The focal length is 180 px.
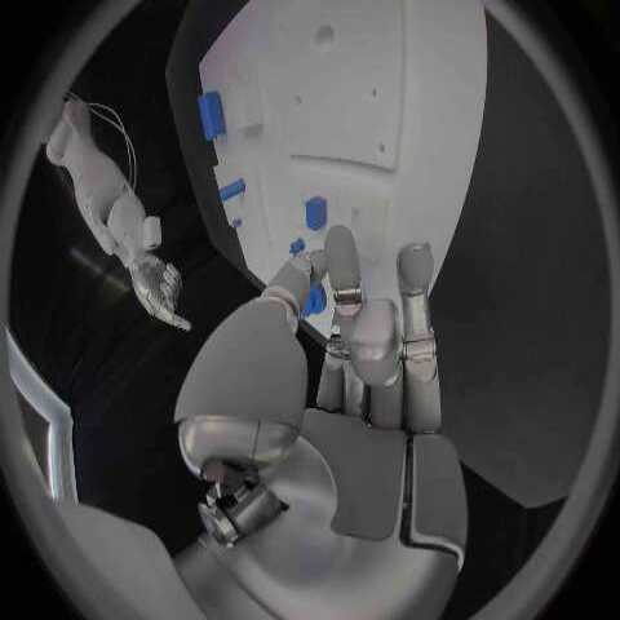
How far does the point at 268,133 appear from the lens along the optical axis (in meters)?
0.154

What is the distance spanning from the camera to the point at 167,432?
586 mm

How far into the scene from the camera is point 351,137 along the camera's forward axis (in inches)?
4.12

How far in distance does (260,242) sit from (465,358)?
31.3cm

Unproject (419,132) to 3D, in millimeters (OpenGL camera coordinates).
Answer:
(68, 92, -78)

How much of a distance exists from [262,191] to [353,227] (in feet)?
0.462

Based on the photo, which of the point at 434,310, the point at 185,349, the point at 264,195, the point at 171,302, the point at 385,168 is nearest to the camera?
the point at 385,168

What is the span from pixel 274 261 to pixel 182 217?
108.2cm

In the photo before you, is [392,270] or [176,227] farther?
[176,227]

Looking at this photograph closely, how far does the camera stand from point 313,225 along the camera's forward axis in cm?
15.3

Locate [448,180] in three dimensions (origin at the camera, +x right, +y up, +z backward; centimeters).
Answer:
(8.8, 6.8, -8.1)

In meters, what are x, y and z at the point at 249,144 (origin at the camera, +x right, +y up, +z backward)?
(-0.079, 0.172, -0.179)

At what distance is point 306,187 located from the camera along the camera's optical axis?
160 mm

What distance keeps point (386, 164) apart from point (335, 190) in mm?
51

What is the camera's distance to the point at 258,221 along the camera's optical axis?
0.245 m

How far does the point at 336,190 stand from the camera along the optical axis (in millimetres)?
139

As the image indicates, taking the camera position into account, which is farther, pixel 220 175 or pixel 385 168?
pixel 220 175

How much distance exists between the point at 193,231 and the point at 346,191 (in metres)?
1.289

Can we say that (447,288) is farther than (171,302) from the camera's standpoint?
No

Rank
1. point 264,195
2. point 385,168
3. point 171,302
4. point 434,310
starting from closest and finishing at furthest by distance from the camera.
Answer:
point 385,168, point 434,310, point 264,195, point 171,302

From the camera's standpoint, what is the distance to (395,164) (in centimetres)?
9.9

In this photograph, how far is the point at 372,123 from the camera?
0.295 ft

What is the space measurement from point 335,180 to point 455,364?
0.191m
